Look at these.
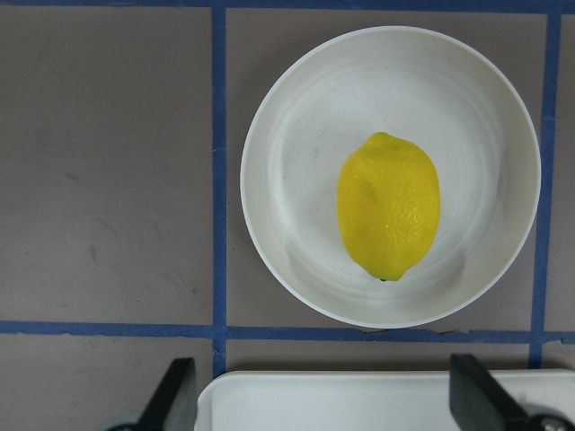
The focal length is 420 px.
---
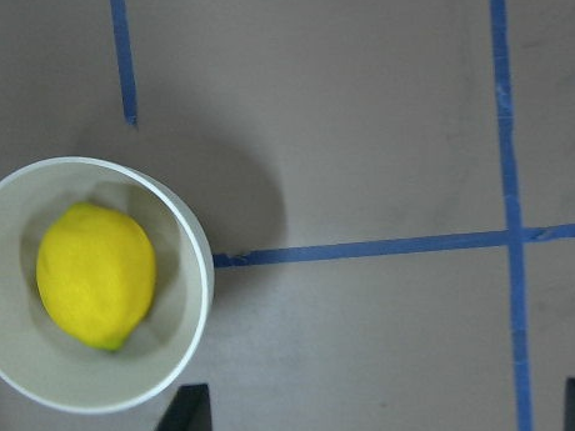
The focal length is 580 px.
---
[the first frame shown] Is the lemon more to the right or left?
right
